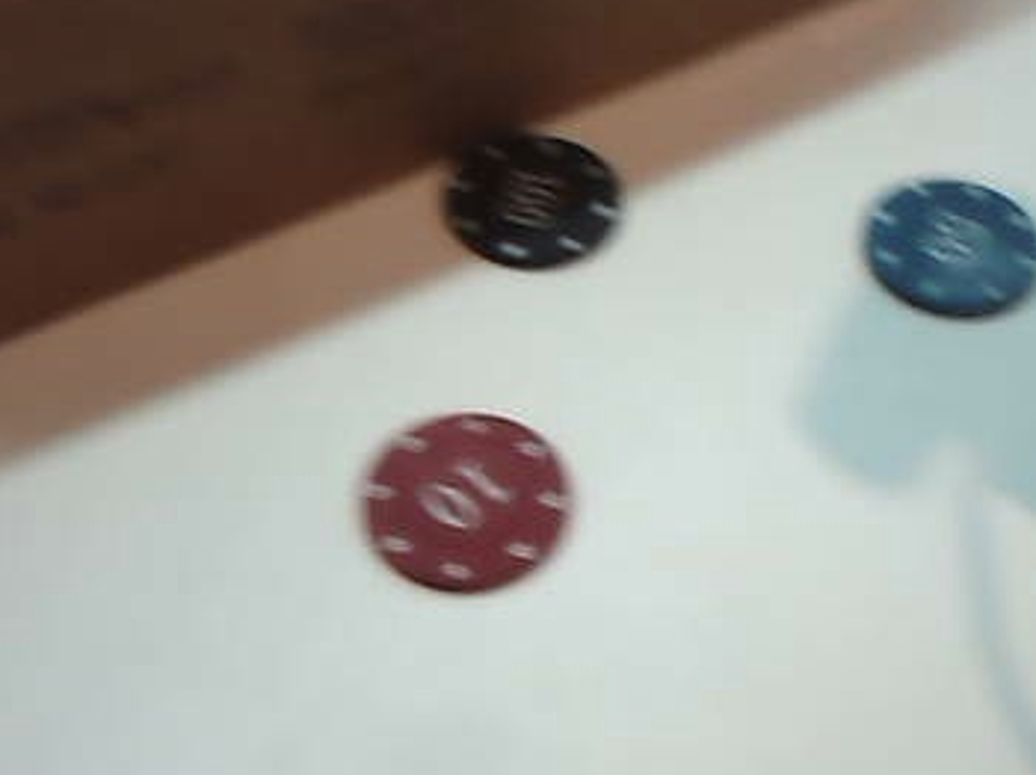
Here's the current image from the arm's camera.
From the viewpoint of someone looking back toward the camera, is the black chip at (528, 196) left of the blue chip at (957, 249)?
(A) no
(B) yes
A

In the camera image, which way does the gripper travel when it goes straight from the black chip at (528, 196) over to the blue chip at (957, 249): right or left?
(A) left
(B) right
B

